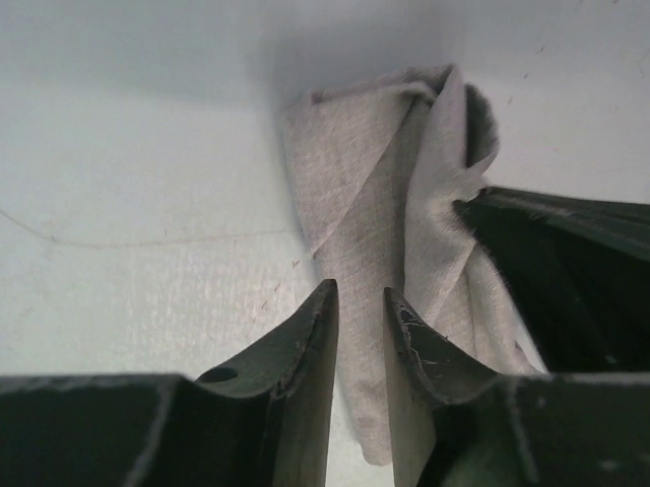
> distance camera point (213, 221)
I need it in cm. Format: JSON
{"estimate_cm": 20}
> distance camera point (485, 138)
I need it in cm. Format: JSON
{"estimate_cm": 18}
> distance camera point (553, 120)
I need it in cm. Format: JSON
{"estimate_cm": 25}
